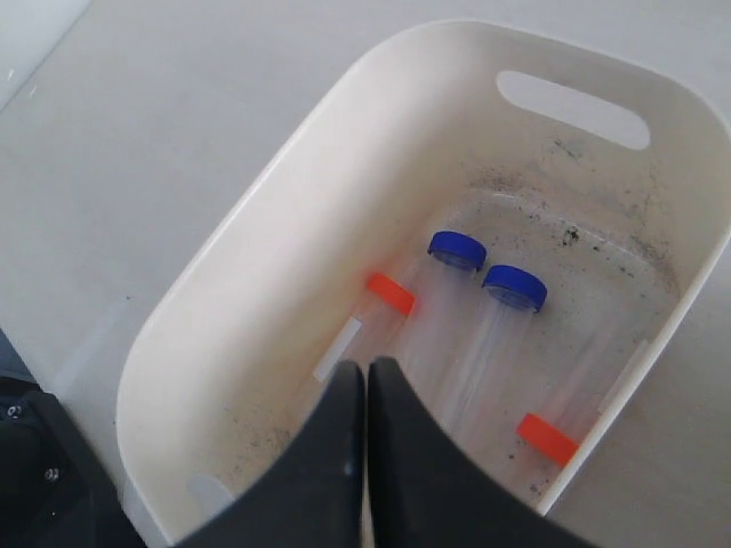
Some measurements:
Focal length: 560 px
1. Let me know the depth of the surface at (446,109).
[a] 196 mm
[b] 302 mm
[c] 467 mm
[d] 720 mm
[b] 302 mm
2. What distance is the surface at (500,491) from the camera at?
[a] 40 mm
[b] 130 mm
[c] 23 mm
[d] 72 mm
[d] 72 mm
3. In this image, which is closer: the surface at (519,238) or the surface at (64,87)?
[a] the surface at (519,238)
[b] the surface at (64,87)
[a] the surface at (519,238)
